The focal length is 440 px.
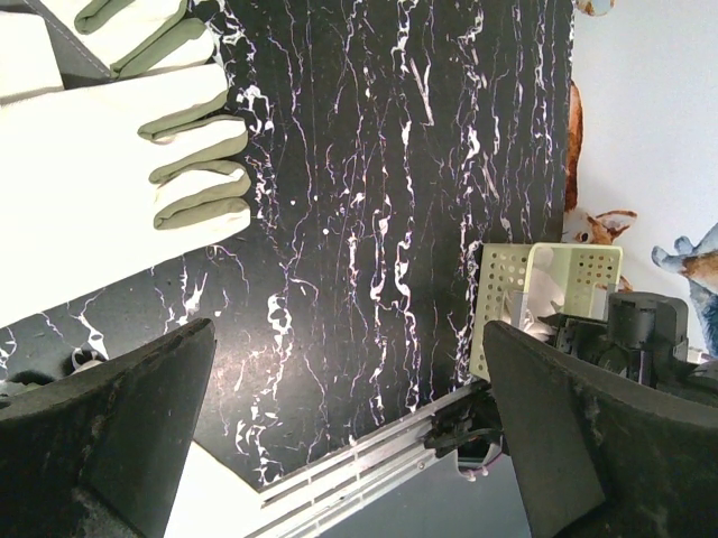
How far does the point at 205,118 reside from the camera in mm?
355

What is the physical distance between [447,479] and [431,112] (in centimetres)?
52.4

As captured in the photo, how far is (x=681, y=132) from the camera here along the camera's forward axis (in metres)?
0.671

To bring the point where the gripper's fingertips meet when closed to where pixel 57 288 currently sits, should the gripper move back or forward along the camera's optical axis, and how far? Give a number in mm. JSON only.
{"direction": "forward", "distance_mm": 158}

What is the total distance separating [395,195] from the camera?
0.508 meters

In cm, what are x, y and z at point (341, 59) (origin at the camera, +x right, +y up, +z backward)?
(-0.9, 21.3, -43.7)

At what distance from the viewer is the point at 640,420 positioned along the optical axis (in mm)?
69

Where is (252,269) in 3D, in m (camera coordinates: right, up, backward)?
(-0.091, 0.003, -0.411)

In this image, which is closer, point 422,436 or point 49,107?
point 49,107

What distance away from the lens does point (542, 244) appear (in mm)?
570

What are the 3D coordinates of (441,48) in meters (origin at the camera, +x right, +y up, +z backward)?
(0.108, 0.268, -0.521)

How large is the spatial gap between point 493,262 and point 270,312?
334 mm

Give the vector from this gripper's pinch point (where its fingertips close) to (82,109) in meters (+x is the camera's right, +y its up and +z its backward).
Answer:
(-0.179, 0.128, -0.142)

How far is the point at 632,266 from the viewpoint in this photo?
753 millimetres

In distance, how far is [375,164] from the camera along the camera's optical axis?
483mm

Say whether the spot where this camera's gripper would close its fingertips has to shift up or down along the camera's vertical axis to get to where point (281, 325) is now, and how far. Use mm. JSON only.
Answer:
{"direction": "down", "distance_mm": 34}

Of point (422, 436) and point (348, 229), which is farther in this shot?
point (422, 436)

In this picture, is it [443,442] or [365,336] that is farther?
[443,442]

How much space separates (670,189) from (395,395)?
0.554 meters

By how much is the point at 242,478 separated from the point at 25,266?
278 millimetres

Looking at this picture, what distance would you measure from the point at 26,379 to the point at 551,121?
0.742m

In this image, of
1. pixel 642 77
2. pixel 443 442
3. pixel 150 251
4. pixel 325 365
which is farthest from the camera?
pixel 642 77

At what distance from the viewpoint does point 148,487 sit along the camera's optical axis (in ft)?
0.337

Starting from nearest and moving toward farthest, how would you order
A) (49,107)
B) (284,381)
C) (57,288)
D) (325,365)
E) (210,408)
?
(49,107), (57,288), (210,408), (284,381), (325,365)

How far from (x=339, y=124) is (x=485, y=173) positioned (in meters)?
0.254

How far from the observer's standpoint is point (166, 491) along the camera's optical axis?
113mm

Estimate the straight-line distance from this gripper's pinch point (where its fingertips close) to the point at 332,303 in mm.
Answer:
327
